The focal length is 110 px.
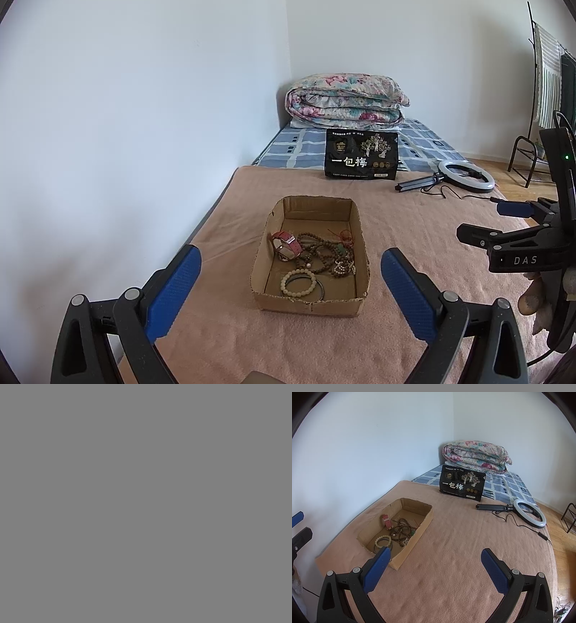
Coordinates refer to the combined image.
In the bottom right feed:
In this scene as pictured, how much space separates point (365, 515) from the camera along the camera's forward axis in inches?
18.02

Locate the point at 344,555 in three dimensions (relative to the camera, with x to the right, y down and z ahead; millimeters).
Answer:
(-345, 153, 291)

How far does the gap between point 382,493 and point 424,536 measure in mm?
415

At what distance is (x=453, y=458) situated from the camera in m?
1.040

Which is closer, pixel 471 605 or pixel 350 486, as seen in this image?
pixel 471 605

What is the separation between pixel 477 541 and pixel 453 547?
90 millimetres

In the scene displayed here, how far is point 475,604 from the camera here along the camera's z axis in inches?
7.59

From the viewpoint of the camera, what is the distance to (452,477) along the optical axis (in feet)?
1.780

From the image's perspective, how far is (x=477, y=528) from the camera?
15.78 inches

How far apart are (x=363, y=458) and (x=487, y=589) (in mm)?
718

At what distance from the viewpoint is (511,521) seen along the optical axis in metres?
0.422

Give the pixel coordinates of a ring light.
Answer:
[529,513]

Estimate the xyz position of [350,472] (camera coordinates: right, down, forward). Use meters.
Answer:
(-0.395, -0.203, 0.367)

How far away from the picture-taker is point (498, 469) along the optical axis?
920 mm

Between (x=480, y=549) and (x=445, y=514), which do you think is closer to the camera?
(x=480, y=549)

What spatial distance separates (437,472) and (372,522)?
765mm

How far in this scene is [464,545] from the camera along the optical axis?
343 mm

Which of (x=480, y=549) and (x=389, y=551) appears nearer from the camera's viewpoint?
(x=389, y=551)
